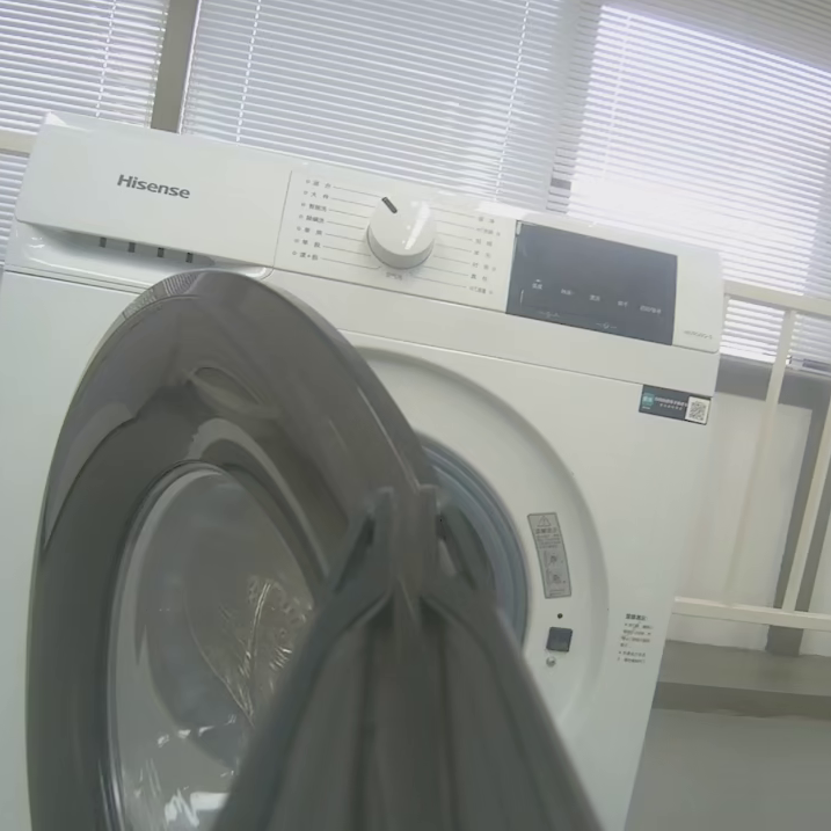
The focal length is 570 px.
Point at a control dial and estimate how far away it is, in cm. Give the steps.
Location: (399, 232)
Edges: (397, 269), (404, 200)
Apparent span = √((404 − 397)² + (269 − 200)²) = 69 px
Physical span ≈ 5.5 cm
Distance from the camera = focal length × physical span ÷ apparent span = 570 × 5.5 ÷ 69 = 45.4 cm
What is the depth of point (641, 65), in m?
1.46
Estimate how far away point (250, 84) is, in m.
1.42
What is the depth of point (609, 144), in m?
1.48
